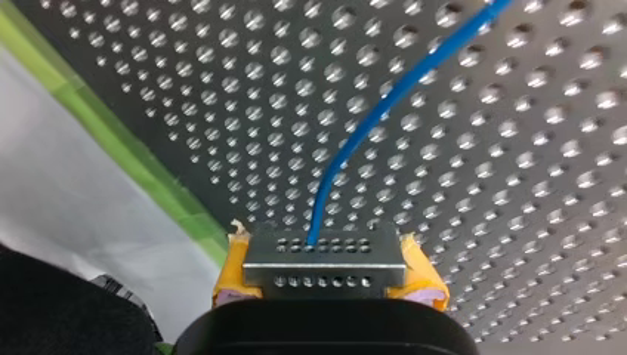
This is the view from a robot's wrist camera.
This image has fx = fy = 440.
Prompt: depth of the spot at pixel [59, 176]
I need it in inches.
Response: About 15.7 inches

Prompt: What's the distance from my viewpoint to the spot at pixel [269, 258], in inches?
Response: About 4.4 inches

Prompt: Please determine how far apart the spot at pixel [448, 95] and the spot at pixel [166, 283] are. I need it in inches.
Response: About 15.4 inches

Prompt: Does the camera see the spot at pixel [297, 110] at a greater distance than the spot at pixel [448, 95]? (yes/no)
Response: Yes

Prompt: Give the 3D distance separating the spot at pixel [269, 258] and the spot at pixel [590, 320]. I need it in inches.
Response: About 9.8 inches

